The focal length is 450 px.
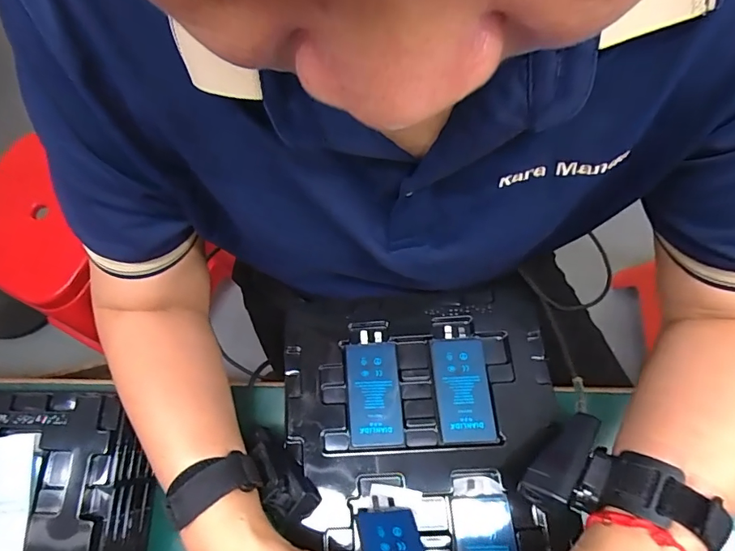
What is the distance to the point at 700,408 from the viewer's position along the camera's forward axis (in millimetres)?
277

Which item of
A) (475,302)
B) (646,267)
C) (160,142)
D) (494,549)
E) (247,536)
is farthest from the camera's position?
(646,267)

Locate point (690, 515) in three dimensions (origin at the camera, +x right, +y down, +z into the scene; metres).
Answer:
(0.169, 0.127, 0.255)

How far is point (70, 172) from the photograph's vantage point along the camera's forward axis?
260mm

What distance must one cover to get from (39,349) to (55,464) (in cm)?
100.5

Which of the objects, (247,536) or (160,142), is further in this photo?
(247,536)

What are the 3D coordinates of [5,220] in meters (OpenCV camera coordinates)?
(-0.709, -0.107, 0.830)

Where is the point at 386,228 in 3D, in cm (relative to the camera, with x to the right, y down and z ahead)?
(1.1, -3.0, 29.6)

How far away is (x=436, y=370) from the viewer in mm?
393

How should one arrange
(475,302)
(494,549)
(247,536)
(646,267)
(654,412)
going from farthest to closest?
(646,267) → (475,302) → (494,549) → (654,412) → (247,536)

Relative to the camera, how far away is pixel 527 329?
0.398m

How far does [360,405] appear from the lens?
37.9 cm

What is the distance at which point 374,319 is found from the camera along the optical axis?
16.11 inches

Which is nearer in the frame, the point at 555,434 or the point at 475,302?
the point at 555,434

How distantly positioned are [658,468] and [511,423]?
0.111m

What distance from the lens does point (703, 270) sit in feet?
0.968

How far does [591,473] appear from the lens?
30.3cm

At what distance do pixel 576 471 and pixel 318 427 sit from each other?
0.613 ft

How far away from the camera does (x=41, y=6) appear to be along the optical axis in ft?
0.619

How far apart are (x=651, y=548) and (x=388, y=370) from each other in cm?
20.0

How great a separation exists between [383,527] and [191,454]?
0.144 m

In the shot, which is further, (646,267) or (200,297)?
(646,267)

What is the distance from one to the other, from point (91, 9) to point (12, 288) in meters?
0.904
